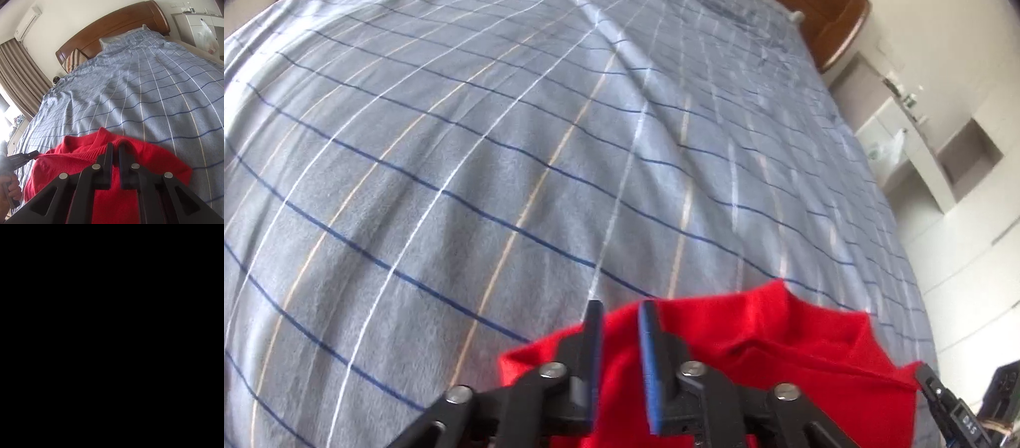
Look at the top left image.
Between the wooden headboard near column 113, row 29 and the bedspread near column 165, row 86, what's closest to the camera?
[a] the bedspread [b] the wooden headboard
[a] the bedspread
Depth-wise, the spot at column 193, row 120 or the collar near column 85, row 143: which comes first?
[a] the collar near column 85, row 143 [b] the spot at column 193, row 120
[b] the spot at column 193, row 120
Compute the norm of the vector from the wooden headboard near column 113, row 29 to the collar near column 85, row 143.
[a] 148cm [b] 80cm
[a] 148cm
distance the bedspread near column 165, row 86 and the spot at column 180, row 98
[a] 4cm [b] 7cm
[b] 7cm
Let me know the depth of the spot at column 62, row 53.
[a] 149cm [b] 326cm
[a] 149cm
